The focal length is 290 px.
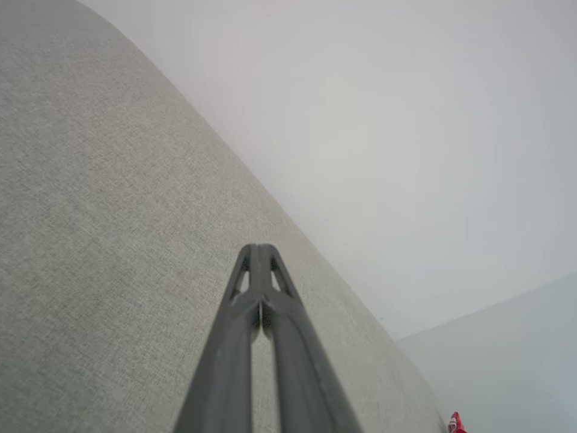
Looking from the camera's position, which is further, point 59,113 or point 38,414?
point 59,113

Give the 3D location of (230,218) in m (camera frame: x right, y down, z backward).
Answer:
(-0.062, 0.002, -0.315)

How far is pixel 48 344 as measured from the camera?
0.432 feet

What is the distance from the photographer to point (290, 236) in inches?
16.91

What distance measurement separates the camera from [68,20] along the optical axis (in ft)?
0.991

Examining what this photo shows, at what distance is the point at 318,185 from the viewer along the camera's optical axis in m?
0.661

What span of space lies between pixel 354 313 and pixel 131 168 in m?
0.374

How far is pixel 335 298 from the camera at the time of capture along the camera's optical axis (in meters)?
0.430

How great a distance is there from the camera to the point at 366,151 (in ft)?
2.041

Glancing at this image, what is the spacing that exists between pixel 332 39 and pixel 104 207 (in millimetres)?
495

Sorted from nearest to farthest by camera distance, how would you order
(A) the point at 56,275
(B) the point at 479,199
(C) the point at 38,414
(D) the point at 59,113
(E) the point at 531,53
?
1. (C) the point at 38,414
2. (A) the point at 56,275
3. (D) the point at 59,113
4. (E) the point at 531,53
5. (B) the point at 479,199

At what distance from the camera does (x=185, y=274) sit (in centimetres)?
22.0

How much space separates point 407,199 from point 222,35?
19.51 inches

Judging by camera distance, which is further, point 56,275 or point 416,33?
point 416,33

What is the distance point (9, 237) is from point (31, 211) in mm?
21

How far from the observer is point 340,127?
0.600 m

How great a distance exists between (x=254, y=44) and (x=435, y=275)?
26.44 inches

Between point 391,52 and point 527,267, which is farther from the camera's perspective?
point 527,267

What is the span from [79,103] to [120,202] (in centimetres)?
10.2

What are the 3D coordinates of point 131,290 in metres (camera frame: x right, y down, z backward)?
(-0.101, 0.047, -0.179)

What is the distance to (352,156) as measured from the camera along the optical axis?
0.628m

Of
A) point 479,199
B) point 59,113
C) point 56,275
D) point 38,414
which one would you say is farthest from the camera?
point 479,199

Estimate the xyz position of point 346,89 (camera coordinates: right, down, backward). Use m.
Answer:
(0.108, -0.236, -0.567)
